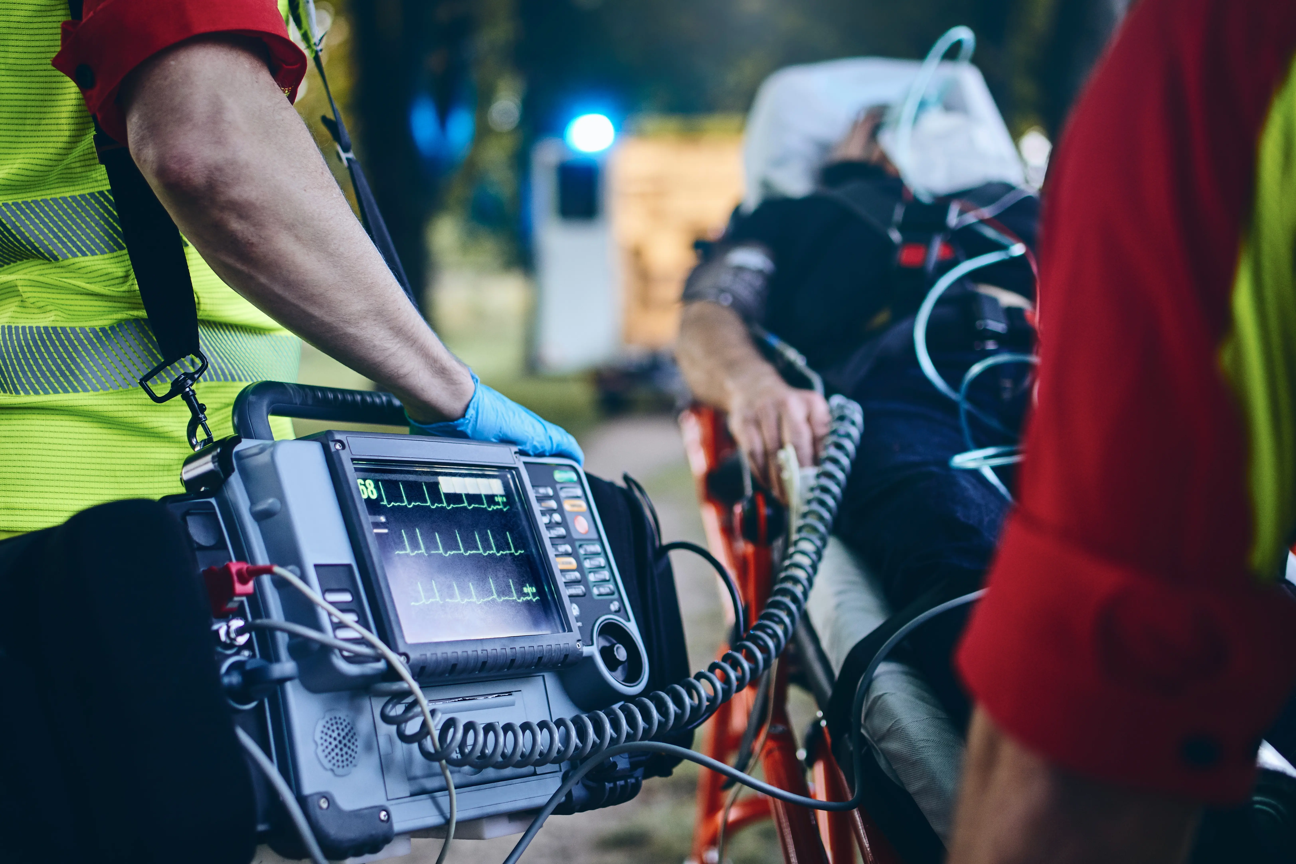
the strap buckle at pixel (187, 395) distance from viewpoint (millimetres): 952
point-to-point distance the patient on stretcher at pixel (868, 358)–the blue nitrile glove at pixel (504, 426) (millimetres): 672
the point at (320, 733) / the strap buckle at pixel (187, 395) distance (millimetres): 312
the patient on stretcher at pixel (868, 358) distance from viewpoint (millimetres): 1580
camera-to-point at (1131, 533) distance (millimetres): 582
